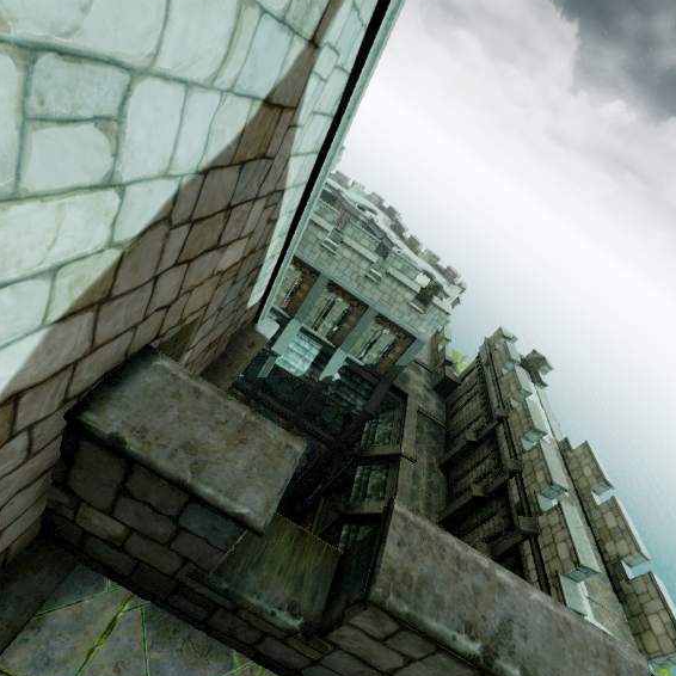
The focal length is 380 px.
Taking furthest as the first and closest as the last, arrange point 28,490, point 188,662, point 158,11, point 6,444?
point 188,662 > point 28,490 > point 6,444 > point 158,11

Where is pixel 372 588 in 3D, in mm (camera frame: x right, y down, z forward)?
(208, 1509, 2276)

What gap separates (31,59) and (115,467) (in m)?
2.08

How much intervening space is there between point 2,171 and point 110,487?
2043 millimetres

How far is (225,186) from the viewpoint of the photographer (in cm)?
224

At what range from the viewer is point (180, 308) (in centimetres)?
279

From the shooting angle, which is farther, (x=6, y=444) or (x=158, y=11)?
(x=6, y=444)

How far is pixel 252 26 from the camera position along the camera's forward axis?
157cm

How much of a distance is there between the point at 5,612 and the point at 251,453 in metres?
1.98

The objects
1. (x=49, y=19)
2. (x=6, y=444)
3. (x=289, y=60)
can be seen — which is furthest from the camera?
(x=289, y=60)

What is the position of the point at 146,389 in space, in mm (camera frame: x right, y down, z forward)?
(-1193, 326, 2392)

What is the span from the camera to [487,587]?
2.63 meters

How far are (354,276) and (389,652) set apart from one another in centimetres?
1870

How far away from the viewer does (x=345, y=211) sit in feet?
174

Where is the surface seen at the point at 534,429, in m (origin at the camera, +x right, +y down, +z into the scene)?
(8.37, 3.90, 16.10)

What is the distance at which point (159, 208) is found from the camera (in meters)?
1.75

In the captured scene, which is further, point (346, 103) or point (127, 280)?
point (346, 103)

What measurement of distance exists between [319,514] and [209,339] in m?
18.8

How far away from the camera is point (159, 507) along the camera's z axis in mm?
2366

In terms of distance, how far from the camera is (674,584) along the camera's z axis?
7444cm

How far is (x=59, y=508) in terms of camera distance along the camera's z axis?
2.66 m

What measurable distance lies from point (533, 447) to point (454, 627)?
15.3 metres

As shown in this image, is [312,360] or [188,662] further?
[312,360]
